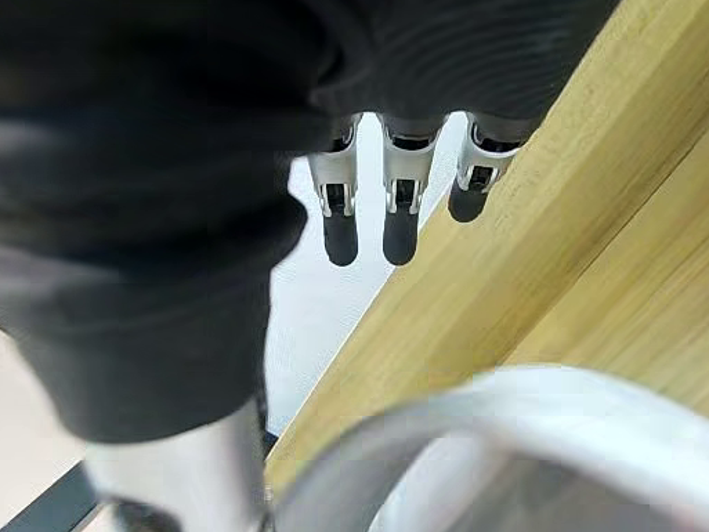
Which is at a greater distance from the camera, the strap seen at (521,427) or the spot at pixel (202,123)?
the strap seen at (521,427)
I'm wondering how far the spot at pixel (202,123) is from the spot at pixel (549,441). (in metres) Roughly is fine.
0.12 metres
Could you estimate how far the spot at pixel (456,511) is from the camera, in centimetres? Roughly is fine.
15 centimetres
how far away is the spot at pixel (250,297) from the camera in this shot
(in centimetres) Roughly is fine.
6 centimetres
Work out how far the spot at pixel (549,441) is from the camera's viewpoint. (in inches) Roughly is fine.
5 inches
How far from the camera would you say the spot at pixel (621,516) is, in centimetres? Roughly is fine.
11 centimetres
